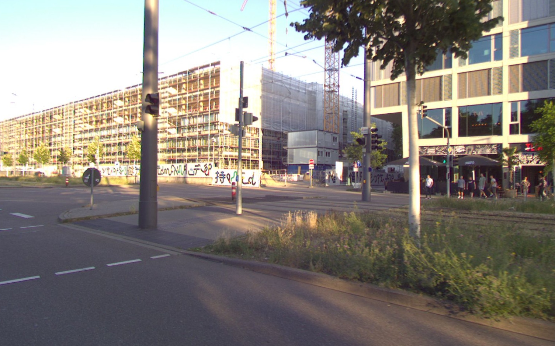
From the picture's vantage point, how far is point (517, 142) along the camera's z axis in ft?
109

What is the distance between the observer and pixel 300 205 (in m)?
15.2

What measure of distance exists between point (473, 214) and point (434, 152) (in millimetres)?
26757

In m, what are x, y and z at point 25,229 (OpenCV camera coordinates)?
(-6.07, 1.33, 8.74)

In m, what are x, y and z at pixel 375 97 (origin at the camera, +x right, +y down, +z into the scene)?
(11.13, -8.34, 41.75)

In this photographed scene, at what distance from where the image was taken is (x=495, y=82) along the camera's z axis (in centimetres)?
3445

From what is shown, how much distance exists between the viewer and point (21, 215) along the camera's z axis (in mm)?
11501

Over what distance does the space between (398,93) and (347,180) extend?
1438 centimetres

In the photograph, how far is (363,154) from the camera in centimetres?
3856

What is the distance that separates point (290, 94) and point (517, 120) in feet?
162

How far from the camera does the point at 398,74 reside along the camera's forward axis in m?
5.61

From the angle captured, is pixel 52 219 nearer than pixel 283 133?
Yes

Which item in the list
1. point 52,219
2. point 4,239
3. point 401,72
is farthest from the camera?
point 52,219

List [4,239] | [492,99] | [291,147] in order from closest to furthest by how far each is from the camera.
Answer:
[4,239] → [492,99] → [291,147]

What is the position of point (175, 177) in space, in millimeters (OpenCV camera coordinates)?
(-15795, 736, 56654)

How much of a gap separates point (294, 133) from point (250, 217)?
5402 cm

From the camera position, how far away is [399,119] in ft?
145

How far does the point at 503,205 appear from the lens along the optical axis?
46.2 feet

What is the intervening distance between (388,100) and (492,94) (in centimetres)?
992

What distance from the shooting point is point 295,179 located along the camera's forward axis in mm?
56142

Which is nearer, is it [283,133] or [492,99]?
[492,99]

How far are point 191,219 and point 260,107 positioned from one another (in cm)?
6140

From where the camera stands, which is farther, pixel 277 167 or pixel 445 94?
pixel 277 167
